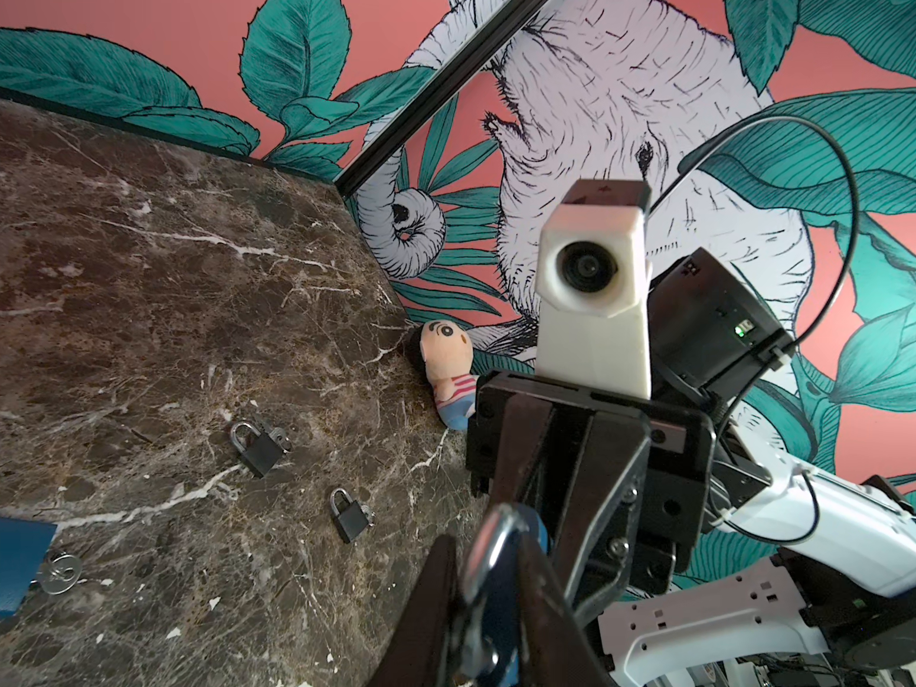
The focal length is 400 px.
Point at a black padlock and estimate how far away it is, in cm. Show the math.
Location: (352, 519)
Edges: (332, 491), (361, 532)
Apparent size = √((361 − 332)² + (532 − 491)²) = 50 px
Actual size ≈ 5.0 cm
Distance from the camera = focal length × actual size ÷ apparent size = 400 × 5.0 ÷ 50 = 40.0 cm
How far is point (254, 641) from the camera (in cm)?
30.6
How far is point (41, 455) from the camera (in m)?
0.264
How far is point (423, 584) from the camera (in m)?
0.076
